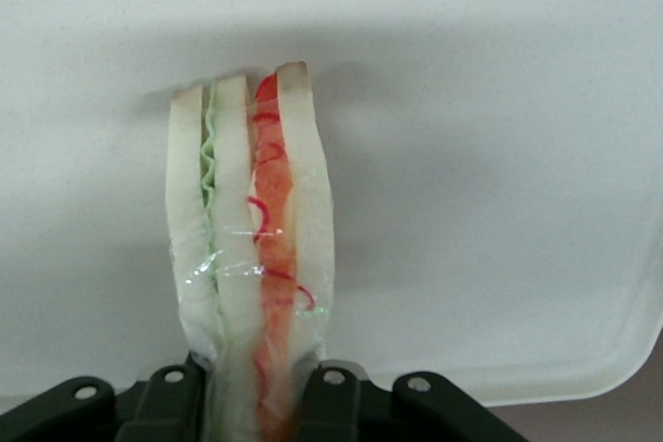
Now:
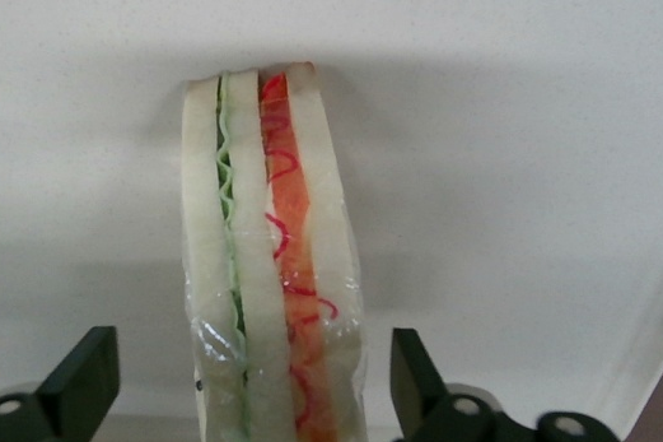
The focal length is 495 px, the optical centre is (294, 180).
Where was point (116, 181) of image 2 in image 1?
[132, 164]
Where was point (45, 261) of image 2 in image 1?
[75, 248]
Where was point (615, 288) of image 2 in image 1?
[624, 215]
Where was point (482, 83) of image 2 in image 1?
[472, 28]
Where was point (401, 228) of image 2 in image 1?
[409, 179]
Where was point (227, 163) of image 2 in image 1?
moved
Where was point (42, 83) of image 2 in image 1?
[51, 78]
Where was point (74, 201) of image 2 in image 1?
[95, 188]
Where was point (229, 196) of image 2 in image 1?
moved
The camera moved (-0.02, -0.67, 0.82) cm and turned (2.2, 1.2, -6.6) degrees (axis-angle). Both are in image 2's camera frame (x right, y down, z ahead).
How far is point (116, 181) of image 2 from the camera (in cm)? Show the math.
Same point in image 1: (132, 164)
Lens distortion: small
Without the rotation = (132, 164) rotated by (-2.2, -1.2, 6.6) degrees = (123, 164)
Parallax in y = 164 - 181 = -17 px
Pixels from centre = 164 - 180 = -16 px
Depth = (focal length × move down - pixels from centre × move ahead) / parallax = (495 × (-0.67) - (-16) × 0.82) / (-17) = (-331.65 - (-13.12)) / (-17) = -318.53 / (-17) = 18.7 cm
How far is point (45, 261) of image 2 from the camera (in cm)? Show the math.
Same point in image 1: (75, 248)
Lens distortion: small
Without the rotation = (75, 248) rotated by (-2.2, -1.2, 6.6) degrees = (54, 242)
Parallax in y = 242 - 261 = -19 px
Pixels from centre = 242 - 180 = 62 px
Depth = (focal length × move down - pixels from centre × move ahead) / parallax = (495 × (-0.67) - 62 × 0.82) / (-19) = (-331.65 - 50.84) / (-19) = -382.49 / (-19) = 20.1 cm
